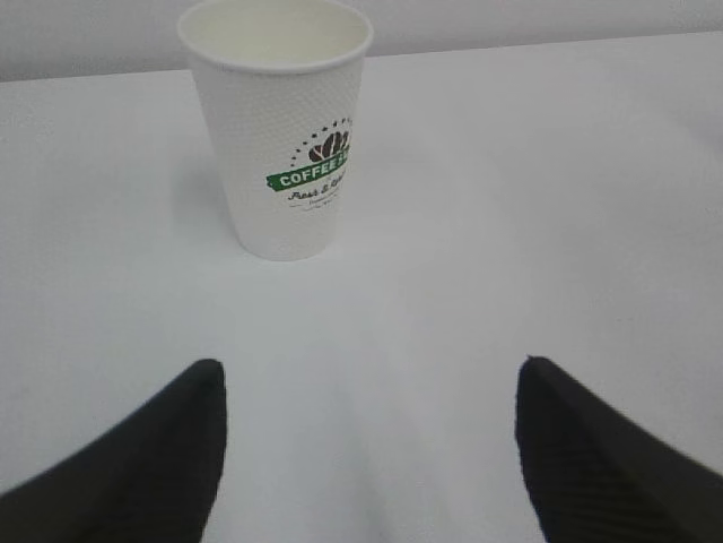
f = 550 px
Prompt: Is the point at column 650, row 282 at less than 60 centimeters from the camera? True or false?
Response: True

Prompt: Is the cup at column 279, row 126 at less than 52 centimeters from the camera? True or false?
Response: True

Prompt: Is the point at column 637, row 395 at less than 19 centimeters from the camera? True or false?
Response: False

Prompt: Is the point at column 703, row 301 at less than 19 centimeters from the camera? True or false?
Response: False

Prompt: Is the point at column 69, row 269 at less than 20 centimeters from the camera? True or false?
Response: False

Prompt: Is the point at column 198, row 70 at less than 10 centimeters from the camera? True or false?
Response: False

